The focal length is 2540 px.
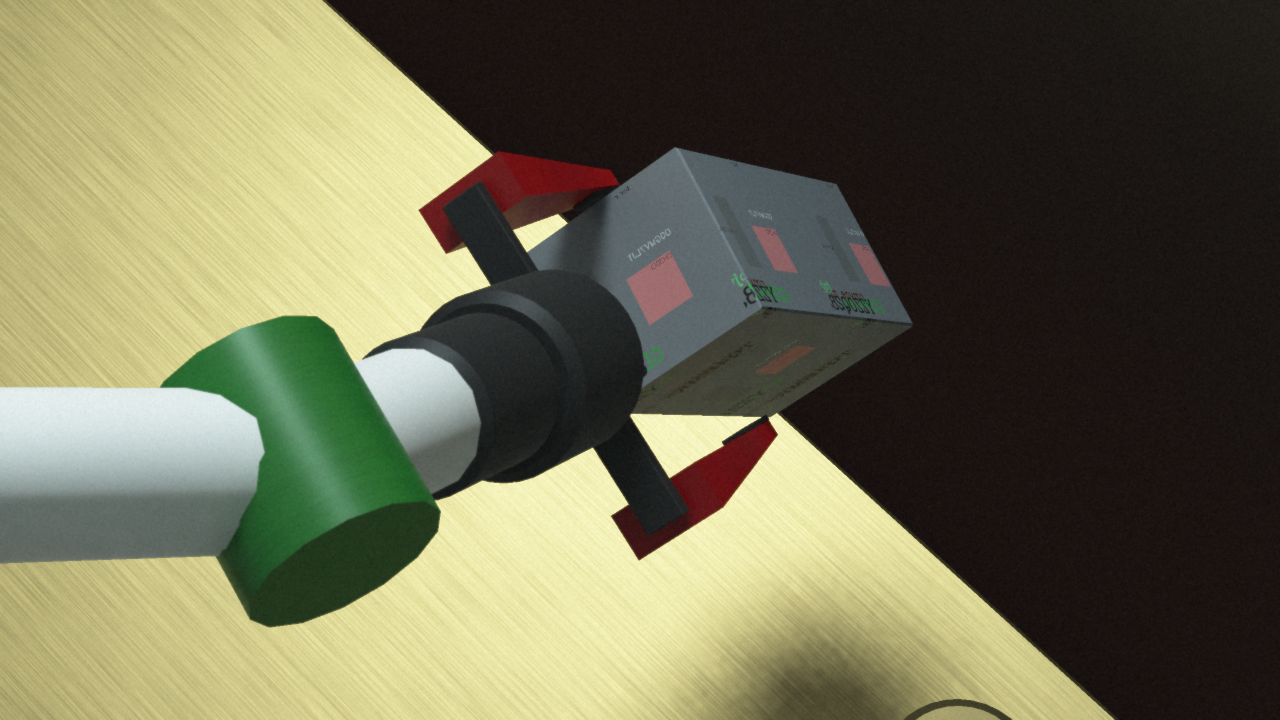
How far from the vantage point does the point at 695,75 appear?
1.588m

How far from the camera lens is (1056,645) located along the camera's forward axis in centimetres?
186.1

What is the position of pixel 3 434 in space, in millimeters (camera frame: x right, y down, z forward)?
(-150, 18, 599)

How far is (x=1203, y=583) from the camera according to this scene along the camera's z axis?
153.9 centimetres

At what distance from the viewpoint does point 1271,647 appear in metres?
1.528

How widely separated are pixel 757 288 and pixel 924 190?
560 millimetres

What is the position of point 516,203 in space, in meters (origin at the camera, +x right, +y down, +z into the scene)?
(-0.040, -0.051, 0.826)

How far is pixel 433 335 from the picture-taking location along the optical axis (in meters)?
0.726

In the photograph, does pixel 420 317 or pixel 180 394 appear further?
pixel 420 317

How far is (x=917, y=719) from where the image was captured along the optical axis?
41.01 inches

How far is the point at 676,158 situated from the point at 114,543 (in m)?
0.337

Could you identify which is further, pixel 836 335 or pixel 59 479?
pixel 836 335

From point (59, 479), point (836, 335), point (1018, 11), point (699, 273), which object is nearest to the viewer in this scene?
point (59, 479)

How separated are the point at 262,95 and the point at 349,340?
14.8 cm

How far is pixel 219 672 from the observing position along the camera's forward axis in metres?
1.194

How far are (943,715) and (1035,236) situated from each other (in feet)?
1.291

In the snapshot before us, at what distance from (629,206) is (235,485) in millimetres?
312

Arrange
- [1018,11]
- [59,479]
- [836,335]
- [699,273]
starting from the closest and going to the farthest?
[59,479] → [699,273] → [836,335] → [1018,11]

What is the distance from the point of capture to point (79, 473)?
0.606m

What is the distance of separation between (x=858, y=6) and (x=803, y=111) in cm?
17.1

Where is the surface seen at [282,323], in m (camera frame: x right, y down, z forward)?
(-0.091, -0.009, 0.651)

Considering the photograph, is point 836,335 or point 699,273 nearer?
point 699,273

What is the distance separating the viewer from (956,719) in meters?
1.041
